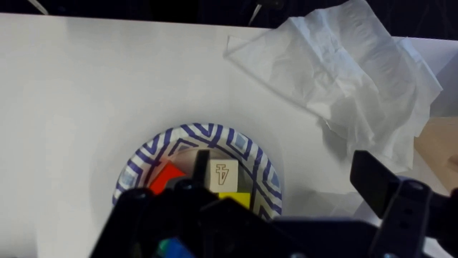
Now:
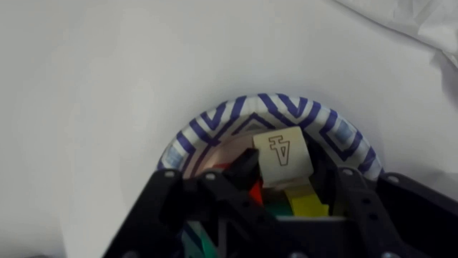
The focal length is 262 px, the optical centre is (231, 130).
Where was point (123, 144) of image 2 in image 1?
[97, 166]
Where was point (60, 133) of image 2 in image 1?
[44, 154]
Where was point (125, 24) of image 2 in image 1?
[108, 77]
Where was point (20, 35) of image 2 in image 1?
[20, 76]
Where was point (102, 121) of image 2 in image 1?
[81, 148]
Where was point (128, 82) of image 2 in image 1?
[106, 119]
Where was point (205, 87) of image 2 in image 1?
[166, 128]
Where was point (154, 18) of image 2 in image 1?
[132, 75]
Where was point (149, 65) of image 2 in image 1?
[124, 108]
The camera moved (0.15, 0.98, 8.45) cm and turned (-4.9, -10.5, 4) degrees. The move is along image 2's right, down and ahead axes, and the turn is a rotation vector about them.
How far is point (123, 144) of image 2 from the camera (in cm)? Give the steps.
Match in image 1: (97, 166)
Lens distortion: small
Corrected for the turn = (97, 166) rotated by (4.9, 10.5, -4) degrees = (156, 149)
Disparity in x = 156 - 123 = 33 px
Pixels from centre = 156 - 231 = -75 px
Depth = (focal length · move right - pixels from centre · move ahead) / disparity = (262 · 0.15 - (-75) · 8.45) / 33 = (39.3 - (-633.75)) / 33 = 673.05 / 33 = 20.4 cm
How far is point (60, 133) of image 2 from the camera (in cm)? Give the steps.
Match in image 1: (44, 154)
Lens distortion: small
Corrected for the turn = (44, 154) rotated by (4.9, 10.5, -4) degrees = (111, 140)
Disparity in x = 111 - 60 = 51 px
Pixels from centre = 111 - 231 = -120 px
Depth = (focal length · move right - pixels from centre · move ahead) / disparity = (262 · 0.15 - (-120) · 8.45) / 51 = (39.3 - (-1014)) / 51 = 1053.3 / 51 = 20.7 cm
